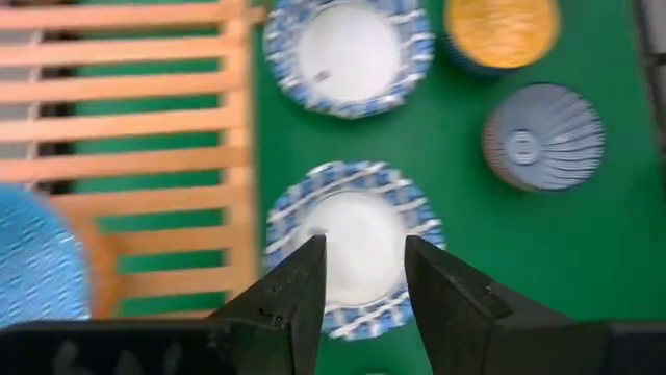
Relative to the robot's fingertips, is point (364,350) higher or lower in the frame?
In the frame, point (364,350) appears lower than the robot's fingertips.
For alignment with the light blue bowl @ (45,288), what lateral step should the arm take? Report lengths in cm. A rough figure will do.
My estimate is 16 cm left.
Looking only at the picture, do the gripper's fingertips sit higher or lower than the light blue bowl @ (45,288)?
In the picture, the gripper's fingertips appear higher than the light blue bowl @ (45,288).
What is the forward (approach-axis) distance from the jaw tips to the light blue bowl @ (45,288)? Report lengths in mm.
About 48 mm, forward only.
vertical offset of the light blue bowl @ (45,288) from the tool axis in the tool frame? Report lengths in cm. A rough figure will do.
Shift 5 cm down.
